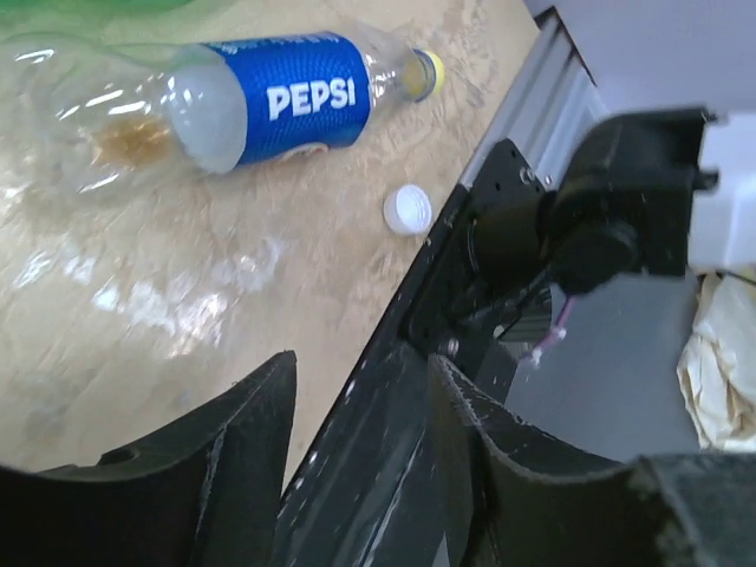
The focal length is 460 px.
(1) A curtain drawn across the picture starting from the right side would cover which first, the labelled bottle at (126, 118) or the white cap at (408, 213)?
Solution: the white cap
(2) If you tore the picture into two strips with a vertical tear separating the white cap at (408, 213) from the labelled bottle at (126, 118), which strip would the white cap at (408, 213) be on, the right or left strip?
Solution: right
